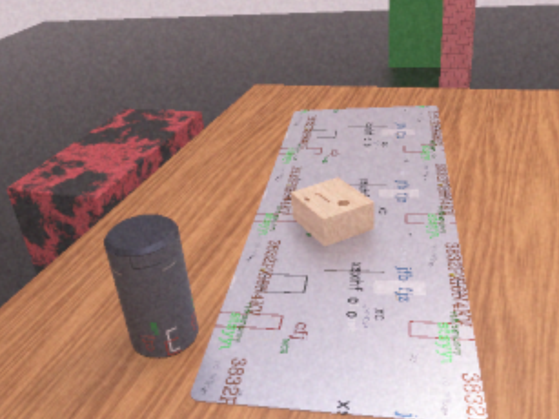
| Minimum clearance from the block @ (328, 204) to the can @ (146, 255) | 0.179 m |
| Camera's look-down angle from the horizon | 30° |
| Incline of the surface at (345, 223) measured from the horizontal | 89° |
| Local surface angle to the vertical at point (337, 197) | 88° |
